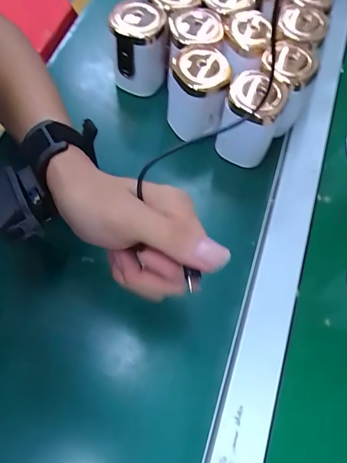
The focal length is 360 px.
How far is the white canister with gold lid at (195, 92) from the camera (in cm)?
37.9
